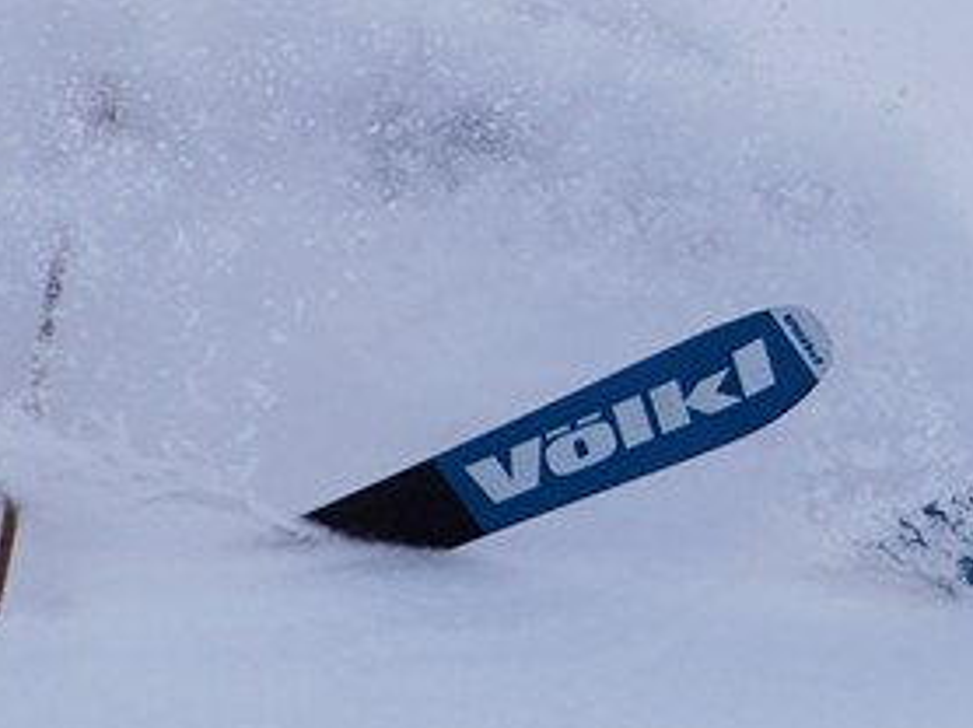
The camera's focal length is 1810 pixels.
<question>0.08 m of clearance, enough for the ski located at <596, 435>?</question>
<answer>No.</answer>
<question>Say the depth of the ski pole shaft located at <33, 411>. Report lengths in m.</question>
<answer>About 2.7 m.</answer>
